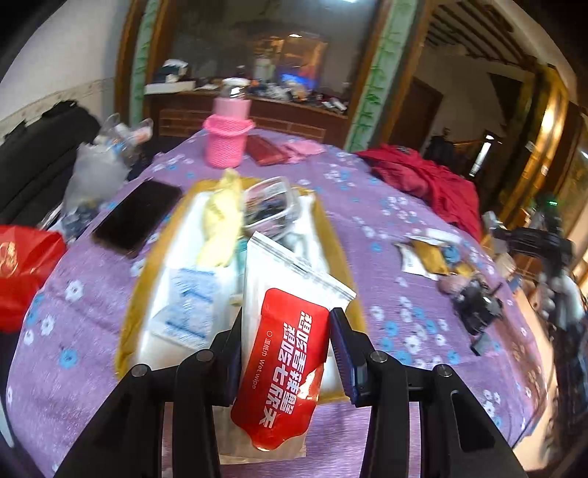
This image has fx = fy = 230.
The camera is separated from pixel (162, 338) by 16 cm.
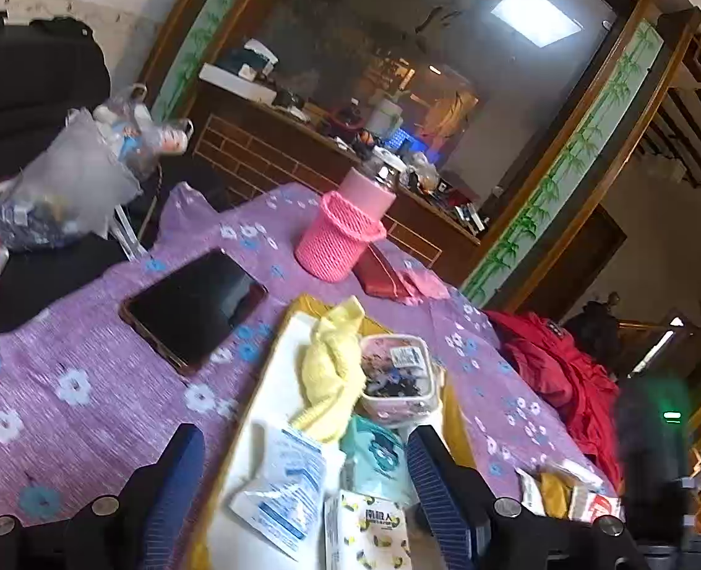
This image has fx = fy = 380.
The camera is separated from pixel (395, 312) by 55 cm.
